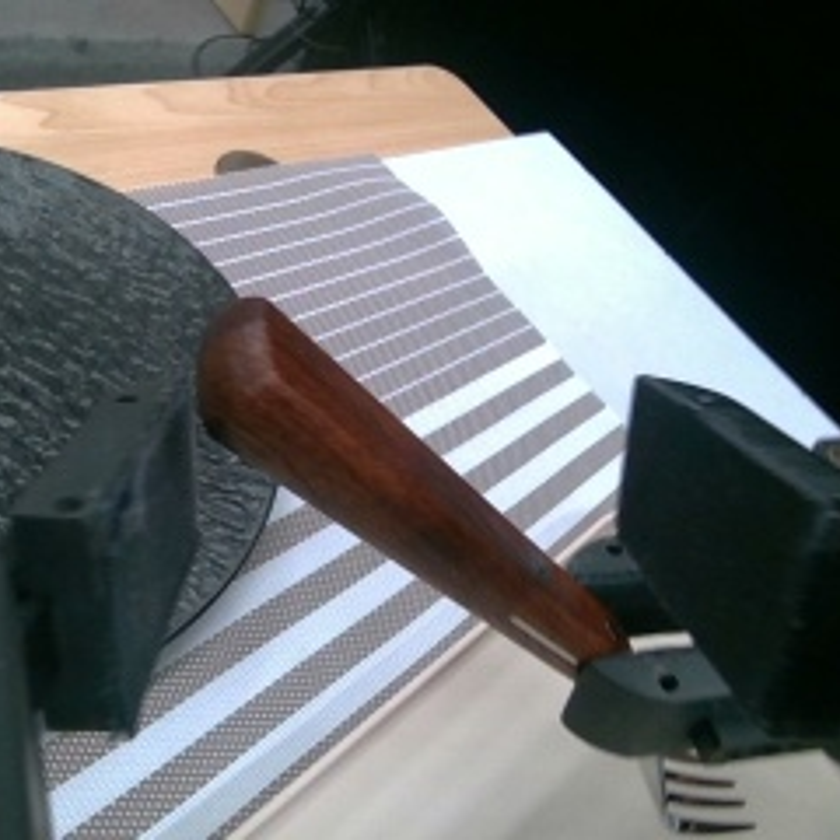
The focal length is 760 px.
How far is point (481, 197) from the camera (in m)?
0.450
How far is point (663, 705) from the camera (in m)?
0.115
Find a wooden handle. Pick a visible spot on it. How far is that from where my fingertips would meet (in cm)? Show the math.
Where the fingertips would meet: at (401, 463), depth ~ 11.2 cm
Wooden handle: at (288, 411), depth ~ 7.9 cm
Forward = object depth - fingertip depth = 7.9 - 11.2 = -3.3 cm
Right of the fingertips ~ -1.5 cm
Down from the fingertips ~ -0.7 cm
Total distance = sqrt(forward**2 + right**2 + down**2) = sqrt((-3.3)**2 + (-1.5)**2 + (-0.7)**2) = 3.7 cm
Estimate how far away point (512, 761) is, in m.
0.252
